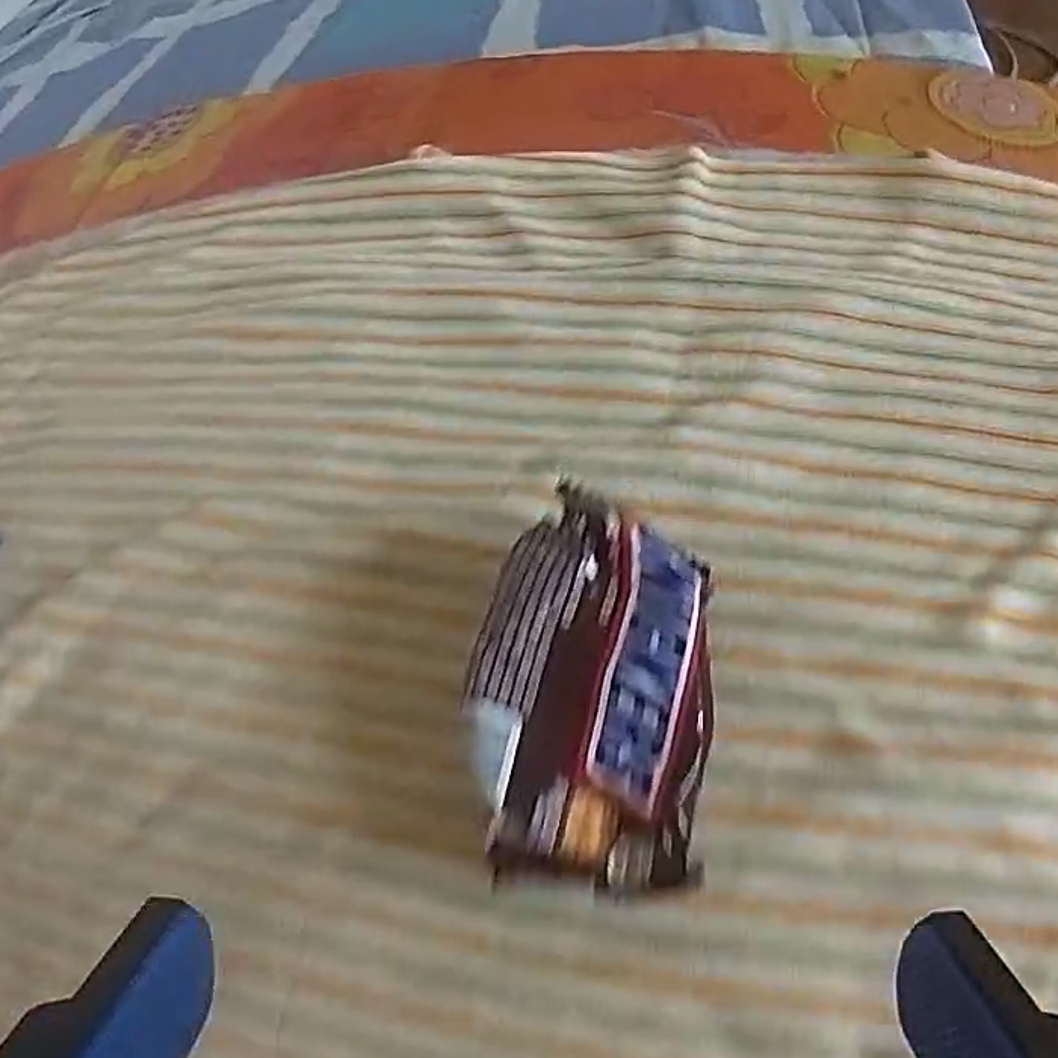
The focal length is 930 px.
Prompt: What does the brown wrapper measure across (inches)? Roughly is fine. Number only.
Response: 2

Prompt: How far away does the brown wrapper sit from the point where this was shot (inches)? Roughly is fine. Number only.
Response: 7

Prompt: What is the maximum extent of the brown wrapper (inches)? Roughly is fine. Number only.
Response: 3

